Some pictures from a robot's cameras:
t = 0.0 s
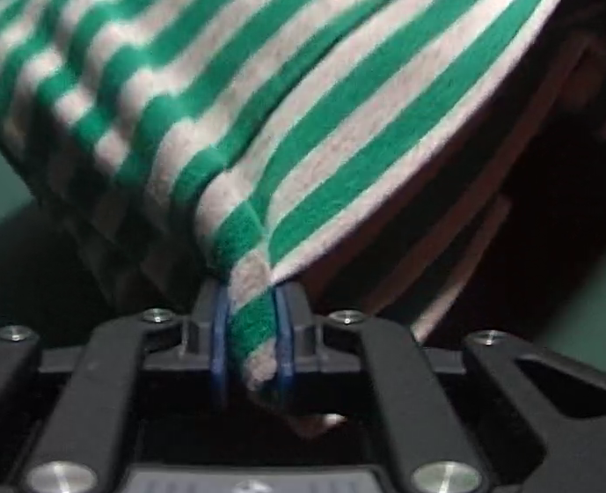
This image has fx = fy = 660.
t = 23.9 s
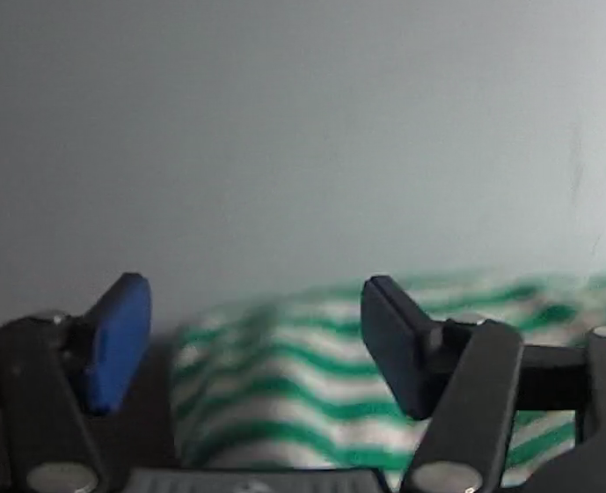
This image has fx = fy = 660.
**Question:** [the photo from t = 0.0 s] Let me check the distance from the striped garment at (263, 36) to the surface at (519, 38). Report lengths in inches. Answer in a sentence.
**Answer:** I'd say 3in.

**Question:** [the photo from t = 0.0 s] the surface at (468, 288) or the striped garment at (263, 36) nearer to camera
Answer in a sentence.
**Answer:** That would be the striped garment at (263, 36).

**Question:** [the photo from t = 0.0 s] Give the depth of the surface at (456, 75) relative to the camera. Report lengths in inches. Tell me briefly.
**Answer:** Looks like 7in.

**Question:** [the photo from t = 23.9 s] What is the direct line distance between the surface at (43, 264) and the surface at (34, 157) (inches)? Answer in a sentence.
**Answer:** It comes to 2in.

